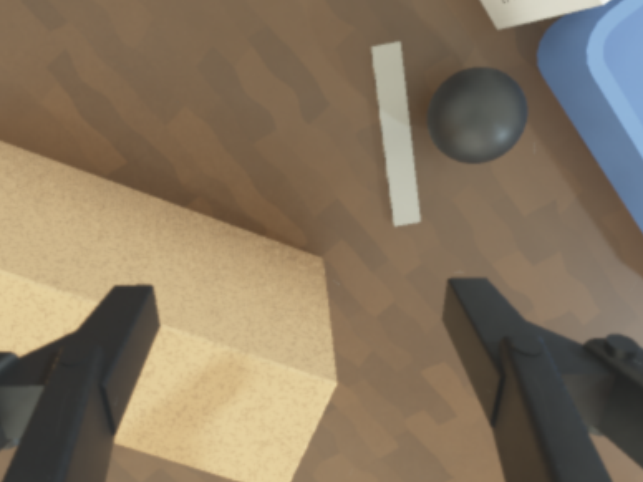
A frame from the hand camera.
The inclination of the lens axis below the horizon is 71 deg.
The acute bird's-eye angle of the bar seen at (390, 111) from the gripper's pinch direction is 81 deg.
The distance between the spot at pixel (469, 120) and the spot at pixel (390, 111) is 0.046 m.
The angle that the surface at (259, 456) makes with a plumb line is 90 deg.
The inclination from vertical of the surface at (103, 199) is 0 deg.
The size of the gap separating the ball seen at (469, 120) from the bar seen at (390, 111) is 0.010 m.
